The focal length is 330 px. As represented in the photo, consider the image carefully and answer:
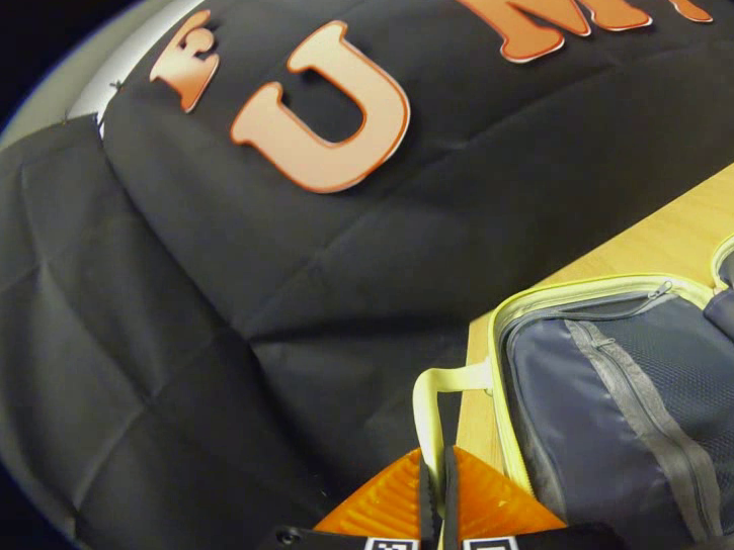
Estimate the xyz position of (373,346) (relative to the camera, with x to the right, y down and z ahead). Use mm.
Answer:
(11, 182, 715)

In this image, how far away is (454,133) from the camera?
49.3 centimetres

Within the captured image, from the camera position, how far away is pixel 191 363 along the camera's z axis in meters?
0.60

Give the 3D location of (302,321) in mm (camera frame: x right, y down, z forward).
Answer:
(-147, 112, 706)

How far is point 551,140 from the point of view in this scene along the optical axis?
45.4cm

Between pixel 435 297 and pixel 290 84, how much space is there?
1.901ft

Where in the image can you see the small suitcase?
(660,413)

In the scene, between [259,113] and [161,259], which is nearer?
[259,113]

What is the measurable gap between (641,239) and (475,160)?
35.7cm

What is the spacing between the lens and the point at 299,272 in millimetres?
673

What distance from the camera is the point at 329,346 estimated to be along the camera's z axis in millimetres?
718

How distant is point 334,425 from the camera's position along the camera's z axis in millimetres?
680

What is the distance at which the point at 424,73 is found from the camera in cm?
44.6

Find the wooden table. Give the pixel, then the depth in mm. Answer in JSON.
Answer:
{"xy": [680, 231], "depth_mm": 362}

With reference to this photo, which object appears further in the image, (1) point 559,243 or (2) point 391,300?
(2) point 391,300

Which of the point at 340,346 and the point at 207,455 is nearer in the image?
the point at 207,455

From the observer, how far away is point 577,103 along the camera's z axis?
0.40 m

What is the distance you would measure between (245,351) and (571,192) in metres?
0.79

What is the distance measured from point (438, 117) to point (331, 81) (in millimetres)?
205
